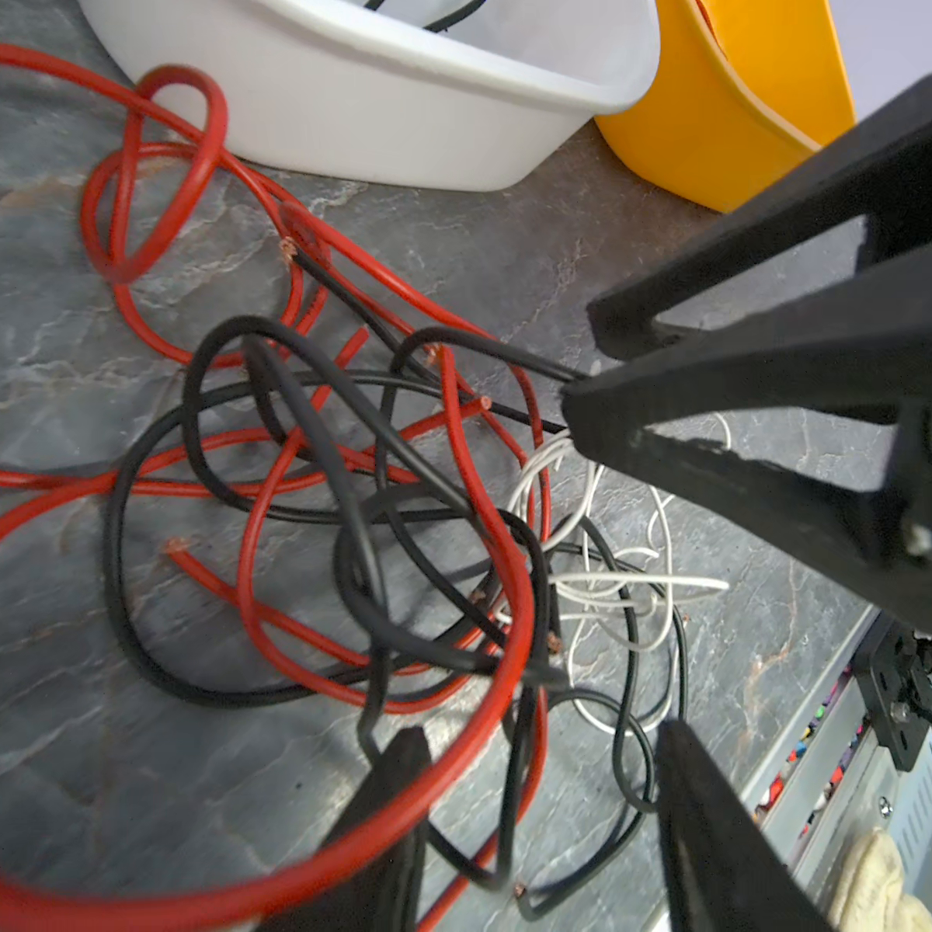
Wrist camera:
(1) Which image direction, right or left, takes a centred tool away from the yellow bin at (744, 105)?
Solution: left
(2) A person stands in front of the camera, facing it. Which of their hands, right or left, is nearer to the yellow bin at (744, 105)?
Solution: left
